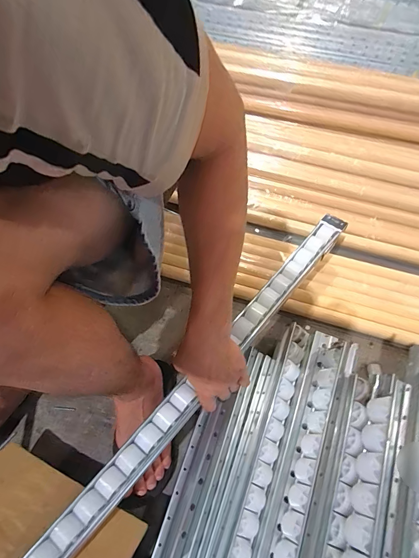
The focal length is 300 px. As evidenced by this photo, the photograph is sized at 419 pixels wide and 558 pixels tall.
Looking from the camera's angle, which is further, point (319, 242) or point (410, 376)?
point (319, 242)

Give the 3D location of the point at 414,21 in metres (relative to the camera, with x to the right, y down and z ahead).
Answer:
(0.646, -0.777, 1.154)

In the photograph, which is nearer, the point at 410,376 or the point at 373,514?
the point at 373,514

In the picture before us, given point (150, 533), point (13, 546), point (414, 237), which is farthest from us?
point (414, 237)

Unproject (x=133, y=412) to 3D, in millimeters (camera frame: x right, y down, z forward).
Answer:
(-123, 220, 452)

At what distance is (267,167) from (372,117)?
26.9 cm

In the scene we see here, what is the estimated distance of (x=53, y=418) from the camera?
52.2 cm

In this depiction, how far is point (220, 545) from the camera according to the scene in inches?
14.47

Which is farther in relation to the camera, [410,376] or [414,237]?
[414,237]

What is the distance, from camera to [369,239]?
0.715 metres

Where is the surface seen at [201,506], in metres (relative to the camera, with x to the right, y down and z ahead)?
(-0.011, 0.328, 0.375)

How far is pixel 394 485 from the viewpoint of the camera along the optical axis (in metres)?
0.297

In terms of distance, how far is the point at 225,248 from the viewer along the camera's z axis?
13.33 inches

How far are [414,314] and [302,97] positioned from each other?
0.562 m

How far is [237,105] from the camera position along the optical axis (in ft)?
1.061

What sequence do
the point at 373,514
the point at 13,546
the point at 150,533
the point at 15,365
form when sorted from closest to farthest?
1. the point at 15,365
2. the point at 373,514
3. the point at 13,546
4. the point at 150,533

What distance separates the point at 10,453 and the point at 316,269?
676mm

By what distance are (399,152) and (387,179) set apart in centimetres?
6.6

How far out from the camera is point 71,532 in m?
0.307

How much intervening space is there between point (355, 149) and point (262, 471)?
69.1 centimetres

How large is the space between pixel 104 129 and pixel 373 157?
2.305 feet

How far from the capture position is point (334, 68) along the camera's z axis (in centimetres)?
89.2

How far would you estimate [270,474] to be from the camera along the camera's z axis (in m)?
0.423
